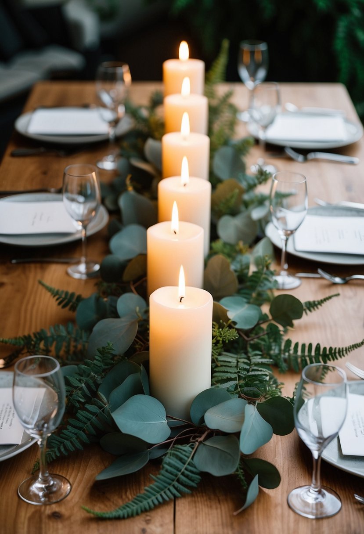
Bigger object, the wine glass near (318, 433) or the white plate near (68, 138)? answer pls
white plate
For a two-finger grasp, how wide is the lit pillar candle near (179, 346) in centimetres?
7.4
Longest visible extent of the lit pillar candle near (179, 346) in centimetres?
18.1
